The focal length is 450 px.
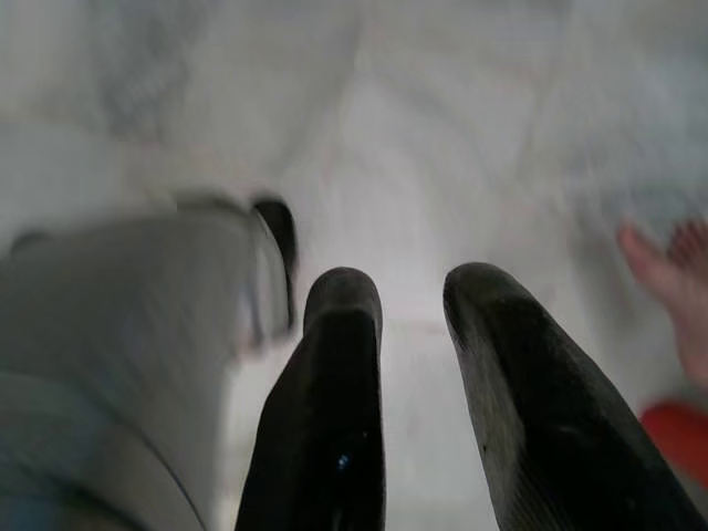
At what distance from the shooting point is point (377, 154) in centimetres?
62.9

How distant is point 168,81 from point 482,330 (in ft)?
2.06

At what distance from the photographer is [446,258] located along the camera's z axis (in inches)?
25.83

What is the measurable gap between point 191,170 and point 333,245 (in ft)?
0.71

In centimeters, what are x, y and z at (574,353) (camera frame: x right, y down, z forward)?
(3.3, 1.4, 6.6)

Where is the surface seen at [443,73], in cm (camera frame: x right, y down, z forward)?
(12.5, -26.5, 63.1)

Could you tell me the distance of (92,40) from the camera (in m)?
0.57

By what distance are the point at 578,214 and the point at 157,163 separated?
0.61 metres

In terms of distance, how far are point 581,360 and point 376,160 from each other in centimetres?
58.6

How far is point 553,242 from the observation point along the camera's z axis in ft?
2.21

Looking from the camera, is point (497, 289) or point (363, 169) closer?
point (497, 289)

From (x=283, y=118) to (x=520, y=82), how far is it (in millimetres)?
349

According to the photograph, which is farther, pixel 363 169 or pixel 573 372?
pixel 363 169

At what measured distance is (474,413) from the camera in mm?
85

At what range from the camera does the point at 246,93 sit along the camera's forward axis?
598 millimetres

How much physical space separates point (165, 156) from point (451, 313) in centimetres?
58.6

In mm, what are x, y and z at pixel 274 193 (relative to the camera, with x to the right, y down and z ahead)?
(-111, -92, 613)

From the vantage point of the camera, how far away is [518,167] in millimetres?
657

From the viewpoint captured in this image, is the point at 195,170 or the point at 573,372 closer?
the point at 573,372

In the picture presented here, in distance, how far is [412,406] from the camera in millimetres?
659

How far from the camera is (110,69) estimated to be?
574 mm
